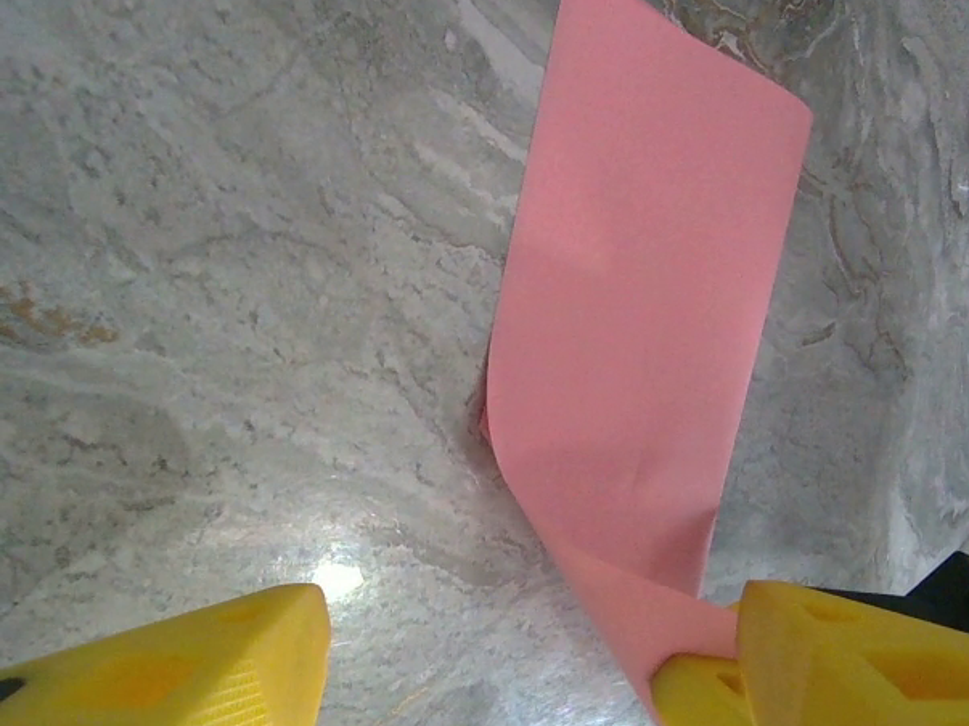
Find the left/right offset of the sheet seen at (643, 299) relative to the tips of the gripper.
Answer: Right 2.9 centimeters.
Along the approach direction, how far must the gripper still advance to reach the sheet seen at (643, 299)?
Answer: 8.6 centimeters.
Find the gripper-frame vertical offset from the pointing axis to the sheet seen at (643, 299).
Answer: Up 2.1 centimeters.
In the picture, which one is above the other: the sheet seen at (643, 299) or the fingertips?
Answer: The sheet seen at (643, 299).
